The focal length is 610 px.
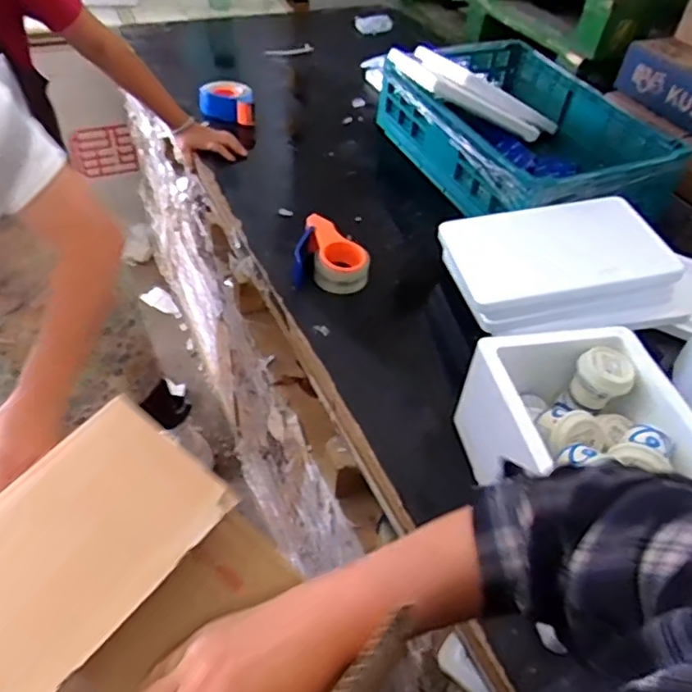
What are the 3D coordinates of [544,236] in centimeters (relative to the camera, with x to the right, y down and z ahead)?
(34.3, -18.9, 104.7)

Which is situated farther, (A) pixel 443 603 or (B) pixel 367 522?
(B) pixel 367 522

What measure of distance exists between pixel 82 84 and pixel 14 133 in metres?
1.375

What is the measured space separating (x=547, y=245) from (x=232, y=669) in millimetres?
867

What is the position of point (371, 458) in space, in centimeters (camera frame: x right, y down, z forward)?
(3.6, 15.6, 83.6)

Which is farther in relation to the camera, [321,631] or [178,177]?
[178,177]

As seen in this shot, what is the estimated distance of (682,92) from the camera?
1.469 m

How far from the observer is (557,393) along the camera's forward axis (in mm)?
846

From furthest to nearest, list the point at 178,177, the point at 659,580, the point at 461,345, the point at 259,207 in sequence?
the point at 178,177, the point at 259,207, the point at 461,345, the point at 659,580

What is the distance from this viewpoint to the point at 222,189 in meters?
1.262

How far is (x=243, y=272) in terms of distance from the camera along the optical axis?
3.722 ft

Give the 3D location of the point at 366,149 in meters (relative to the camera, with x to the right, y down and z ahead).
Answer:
(0.051, -0.478, 1.474)

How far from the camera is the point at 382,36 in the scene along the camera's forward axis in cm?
189.5

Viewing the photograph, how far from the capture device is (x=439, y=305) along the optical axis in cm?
109.8

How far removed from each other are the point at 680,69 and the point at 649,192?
0.522 m

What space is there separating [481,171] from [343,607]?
3.153 ft

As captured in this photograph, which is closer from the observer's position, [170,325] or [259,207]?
[259,207]

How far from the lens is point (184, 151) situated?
4.429 ft

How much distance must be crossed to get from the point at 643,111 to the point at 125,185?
5.470ft

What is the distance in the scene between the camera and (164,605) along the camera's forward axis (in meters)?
0.453

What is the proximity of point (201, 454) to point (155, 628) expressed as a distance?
4.136ft

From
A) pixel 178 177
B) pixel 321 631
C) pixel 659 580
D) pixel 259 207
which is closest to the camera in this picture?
pixel 659 580

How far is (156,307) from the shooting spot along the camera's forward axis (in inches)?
81.78
